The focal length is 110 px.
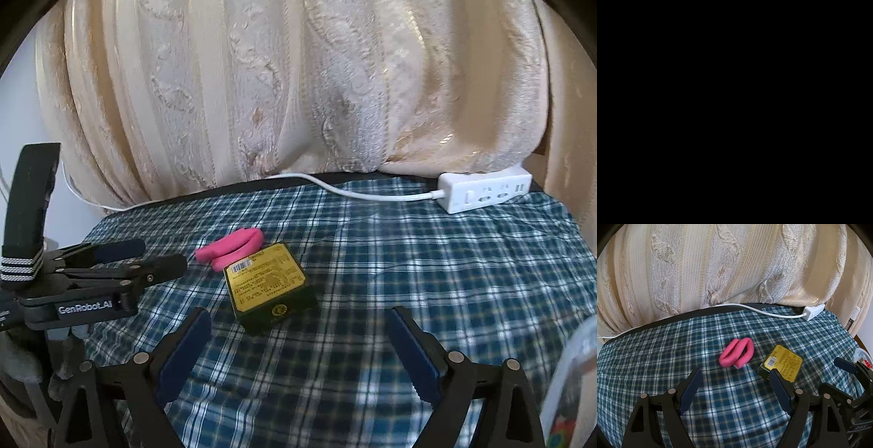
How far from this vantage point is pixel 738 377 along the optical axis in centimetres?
17.8

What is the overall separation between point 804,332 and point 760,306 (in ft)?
0.526

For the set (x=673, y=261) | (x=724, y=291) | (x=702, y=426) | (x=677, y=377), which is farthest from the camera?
(x=724, y=291)

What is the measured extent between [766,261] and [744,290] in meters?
0.110

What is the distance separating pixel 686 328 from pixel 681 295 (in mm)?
105

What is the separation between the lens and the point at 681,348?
0.727 feet

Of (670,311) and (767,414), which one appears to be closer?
(767,414)

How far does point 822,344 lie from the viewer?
230 mm

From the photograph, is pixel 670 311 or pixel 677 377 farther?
pixel 670 311

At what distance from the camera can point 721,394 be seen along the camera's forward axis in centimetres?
15.5

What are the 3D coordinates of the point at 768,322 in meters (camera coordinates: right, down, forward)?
(0.093, -0.037, 0.288)

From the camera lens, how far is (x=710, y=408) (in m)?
0.136

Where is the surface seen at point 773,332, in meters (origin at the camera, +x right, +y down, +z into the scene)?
(0.097, -0.010, 0.260)

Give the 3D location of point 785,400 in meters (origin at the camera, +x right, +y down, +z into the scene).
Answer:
(0.041, 0.051, 0.068)

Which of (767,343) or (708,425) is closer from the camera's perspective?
(708,425)

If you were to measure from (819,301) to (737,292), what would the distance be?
273 mm

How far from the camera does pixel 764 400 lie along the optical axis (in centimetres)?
14.7

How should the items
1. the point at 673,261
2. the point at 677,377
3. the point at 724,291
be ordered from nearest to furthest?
the point at 677,377
the point at 673,261
the point at 724,291

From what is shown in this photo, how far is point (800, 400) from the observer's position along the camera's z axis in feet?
0.187

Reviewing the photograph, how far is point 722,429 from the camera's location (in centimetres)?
11.2

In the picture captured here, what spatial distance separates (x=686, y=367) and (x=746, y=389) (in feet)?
0.395

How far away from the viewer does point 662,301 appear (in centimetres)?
26.3

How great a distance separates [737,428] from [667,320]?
34.7 centimetres
